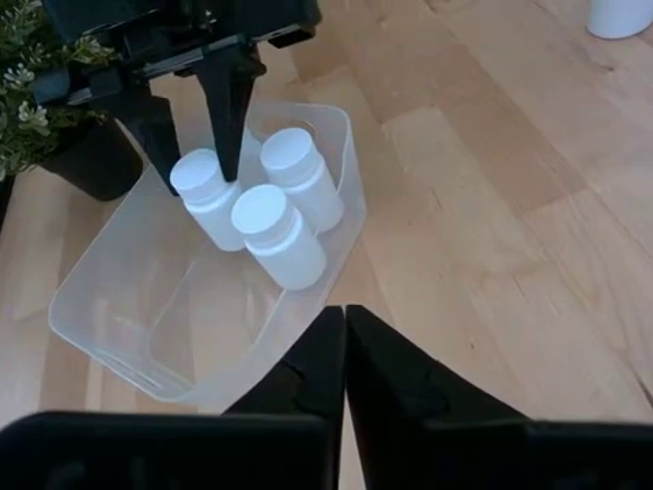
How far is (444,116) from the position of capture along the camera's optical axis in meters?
0.354

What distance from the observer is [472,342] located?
0.253 metres

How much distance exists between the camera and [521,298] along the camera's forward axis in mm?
258

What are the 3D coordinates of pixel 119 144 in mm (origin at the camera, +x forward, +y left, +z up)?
(403, 198, 95)

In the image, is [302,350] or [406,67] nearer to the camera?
[302,350]

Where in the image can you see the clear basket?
(127, 320)

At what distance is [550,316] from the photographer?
0.249 meters

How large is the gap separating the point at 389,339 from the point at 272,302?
22.8 centimetres

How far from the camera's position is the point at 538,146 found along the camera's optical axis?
0.311 meters

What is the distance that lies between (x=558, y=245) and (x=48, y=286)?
1.364ft

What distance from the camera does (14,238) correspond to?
0.450 meters

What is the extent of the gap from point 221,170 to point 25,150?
0.576 ft

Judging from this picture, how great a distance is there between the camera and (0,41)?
0.288 metres

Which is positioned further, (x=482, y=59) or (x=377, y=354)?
(x=482, y=59)

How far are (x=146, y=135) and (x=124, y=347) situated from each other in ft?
0.532

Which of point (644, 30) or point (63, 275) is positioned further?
point (63, 275)

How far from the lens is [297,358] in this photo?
0.075 meters

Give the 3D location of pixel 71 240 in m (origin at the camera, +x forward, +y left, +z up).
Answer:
(0.417, 0.255, 0.005)
